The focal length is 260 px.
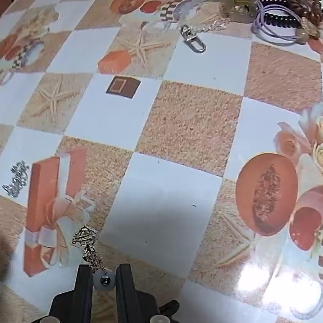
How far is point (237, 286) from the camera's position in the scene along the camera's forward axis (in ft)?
0.446

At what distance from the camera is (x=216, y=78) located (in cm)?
19.4

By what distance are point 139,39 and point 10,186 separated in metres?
0.180

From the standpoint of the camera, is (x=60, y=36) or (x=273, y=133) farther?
(x=60, y=36)

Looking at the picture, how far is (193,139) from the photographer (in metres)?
0.177

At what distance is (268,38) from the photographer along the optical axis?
203mm

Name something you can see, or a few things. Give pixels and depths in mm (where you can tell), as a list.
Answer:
- small silver chain [16, 179]
- table [193, 124]: 182 mm

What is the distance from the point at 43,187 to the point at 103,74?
113mm

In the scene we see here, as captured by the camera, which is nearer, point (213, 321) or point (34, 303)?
point (213, 321)

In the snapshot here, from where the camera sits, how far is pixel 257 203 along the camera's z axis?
0.502 feet

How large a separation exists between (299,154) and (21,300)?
0.753 ft

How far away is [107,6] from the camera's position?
26.5 centimetres

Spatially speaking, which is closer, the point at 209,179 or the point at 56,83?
the point at 209,179

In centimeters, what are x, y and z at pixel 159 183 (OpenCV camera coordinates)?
(-0.1, 1.5, 17.0)

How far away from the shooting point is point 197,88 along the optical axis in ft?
0.636

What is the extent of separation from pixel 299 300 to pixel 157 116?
157 mm

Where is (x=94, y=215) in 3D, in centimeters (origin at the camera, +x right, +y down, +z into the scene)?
(-4.6, 3.7, 17.0)

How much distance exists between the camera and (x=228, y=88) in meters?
0.189
